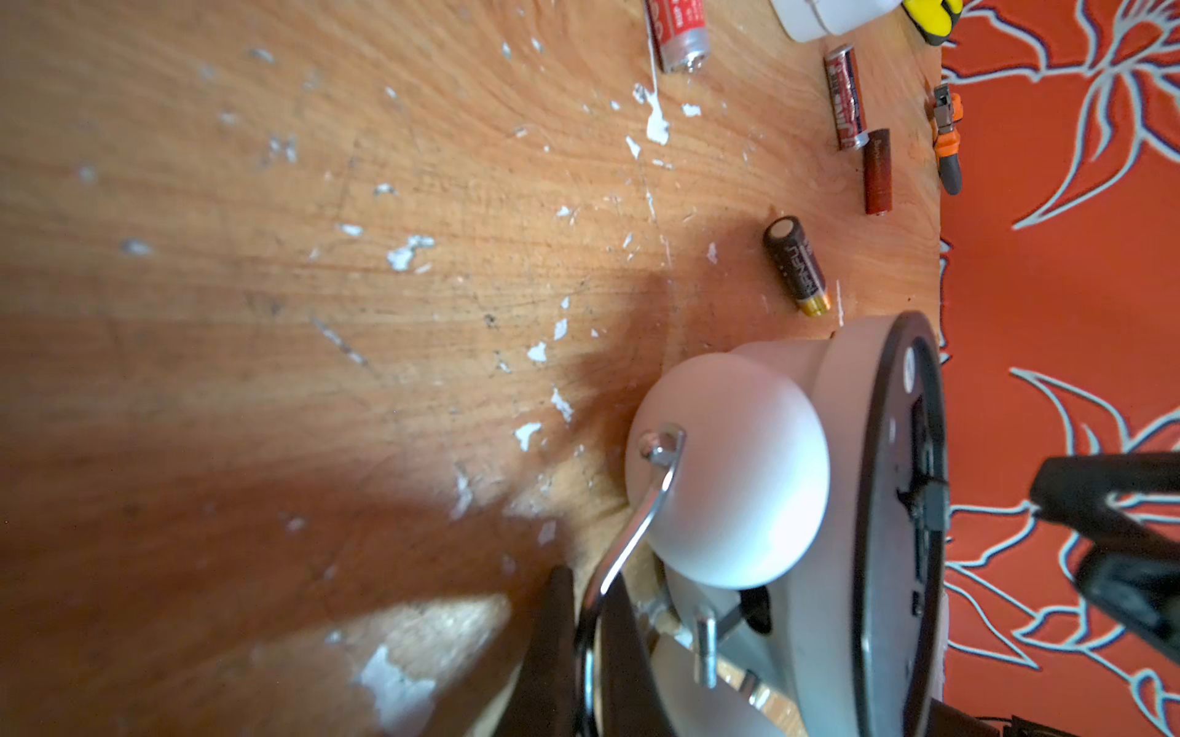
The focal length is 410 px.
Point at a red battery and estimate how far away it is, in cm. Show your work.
Pixel: (673, 34)
Edges: (655, 39), (706, 29)
Size in pixels = √((706 - 655)² + (39 - 29)²) = 52 px
Physical size ≈ 1.4 cm
Depth = focal length · physical size / size in pixels = 410 · 1.4 / 52 = 11.0 cm
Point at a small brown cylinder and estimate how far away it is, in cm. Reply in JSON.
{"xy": [879, 164], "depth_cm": 26.4}
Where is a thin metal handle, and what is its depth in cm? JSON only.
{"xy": [661, 446], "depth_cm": 9.0}
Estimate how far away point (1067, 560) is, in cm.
48.1
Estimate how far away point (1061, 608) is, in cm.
48.9
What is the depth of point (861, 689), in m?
0.089
